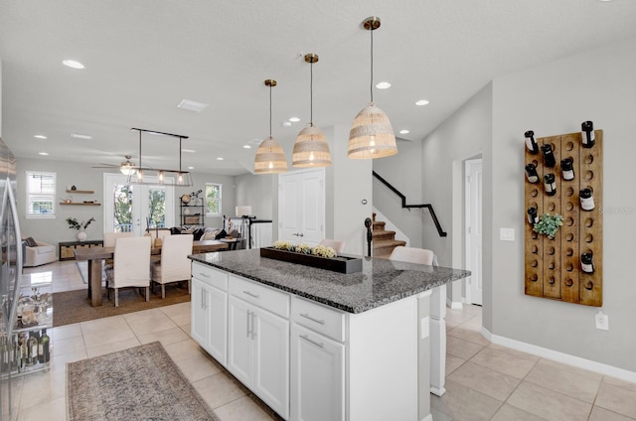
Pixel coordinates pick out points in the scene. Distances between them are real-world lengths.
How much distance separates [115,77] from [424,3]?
2896 millimetres

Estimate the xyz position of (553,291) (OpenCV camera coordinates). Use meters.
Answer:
(2.08, 0.72, 2.79)

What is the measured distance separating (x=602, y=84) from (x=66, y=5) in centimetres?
399

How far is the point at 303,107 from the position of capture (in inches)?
158

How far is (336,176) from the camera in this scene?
4.79 meters

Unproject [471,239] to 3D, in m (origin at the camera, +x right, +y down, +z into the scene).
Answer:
(2.14, 0.41, 4.39)

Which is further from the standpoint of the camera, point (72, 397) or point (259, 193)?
point (259, 193)

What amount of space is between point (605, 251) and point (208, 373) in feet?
11.1

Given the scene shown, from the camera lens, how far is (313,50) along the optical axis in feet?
8.42

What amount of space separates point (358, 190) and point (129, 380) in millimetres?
3628

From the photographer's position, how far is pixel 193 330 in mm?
3016

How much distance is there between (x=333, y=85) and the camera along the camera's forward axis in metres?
3.29

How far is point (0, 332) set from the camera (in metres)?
1.34

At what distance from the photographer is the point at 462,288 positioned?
456cm

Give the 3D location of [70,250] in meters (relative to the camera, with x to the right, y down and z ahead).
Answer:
(-6.42, 1.04, 8.15)

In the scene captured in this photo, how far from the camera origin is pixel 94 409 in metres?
2.13

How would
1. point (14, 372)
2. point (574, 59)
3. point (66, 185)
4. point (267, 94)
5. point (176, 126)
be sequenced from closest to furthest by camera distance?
point (14, 372) → point (574, 59) → point (267, 94) → point (176, 126) → point (66, 185)

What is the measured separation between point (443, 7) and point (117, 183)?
9.92m

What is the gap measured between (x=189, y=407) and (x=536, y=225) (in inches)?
124

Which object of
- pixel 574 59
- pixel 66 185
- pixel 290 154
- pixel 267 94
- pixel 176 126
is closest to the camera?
pixel 574 59

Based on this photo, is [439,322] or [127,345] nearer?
[439,322]

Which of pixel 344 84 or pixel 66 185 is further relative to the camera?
pixel 66 185

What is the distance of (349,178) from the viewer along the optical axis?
191 inches
